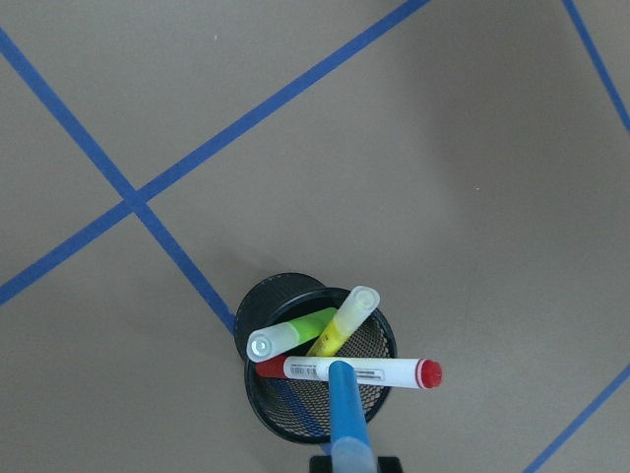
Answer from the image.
The real-world distance between pixel (47, 120) and pixel (445, 68) is approximately 29.7 centimeters.
From the lens, pixel (148, 44) is about 31.0 centimeters away.
The camera's distance to pixel (239, 298) comes out to 33.7 centimeters.
Seen from the camera, pixel (445, 68) lies at a depth of 37.1 centimeters.
From where the picture was taken, pixel (211, 262) is about 32.9 centimeters away.
The camera is separated from pixel (47, 120) by 29.6 centimeters.
Seen from the camera, pixel (384, 42) lies at a depth of 35.6 centimeters.
The picture puts pixel (268, 450) at a depth of 35.0 centimeters.
